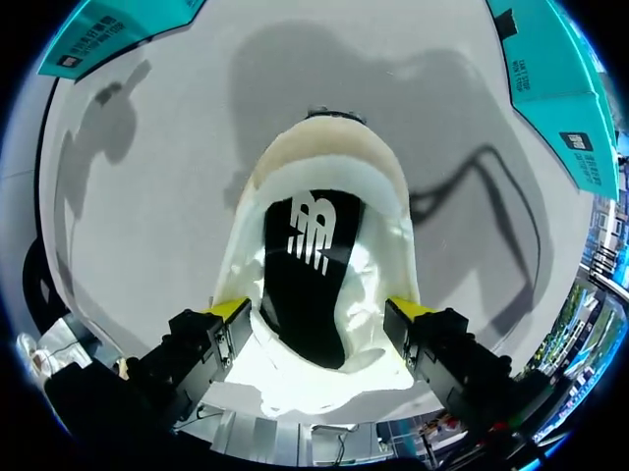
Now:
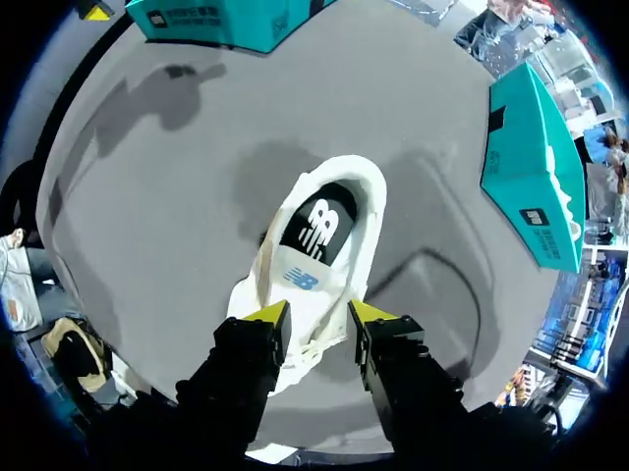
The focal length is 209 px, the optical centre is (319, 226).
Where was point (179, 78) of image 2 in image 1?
[109, 101]
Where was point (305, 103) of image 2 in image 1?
[252, 51]
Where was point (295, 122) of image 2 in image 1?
[247, 78]
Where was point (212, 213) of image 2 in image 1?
[195, 231]
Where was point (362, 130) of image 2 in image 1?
[342, 56]
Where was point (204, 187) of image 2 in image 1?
[175, 205]
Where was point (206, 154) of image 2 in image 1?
[162, 166]
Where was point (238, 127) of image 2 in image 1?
[182, 117]
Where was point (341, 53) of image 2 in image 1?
out of view
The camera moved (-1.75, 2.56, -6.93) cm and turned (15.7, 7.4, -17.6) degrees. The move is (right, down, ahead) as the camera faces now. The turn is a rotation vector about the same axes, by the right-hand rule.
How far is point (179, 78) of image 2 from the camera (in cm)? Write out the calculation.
Same point in image 1: (109, 101)
Lens distortion: too large to triangulate
Depth by eye ≈ 21.6 cm
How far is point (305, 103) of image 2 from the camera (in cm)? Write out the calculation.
Same point in image 1: (252, 51)
Lens distortion: too large to triangulate
Depth by eye ≈ 23.9 cm
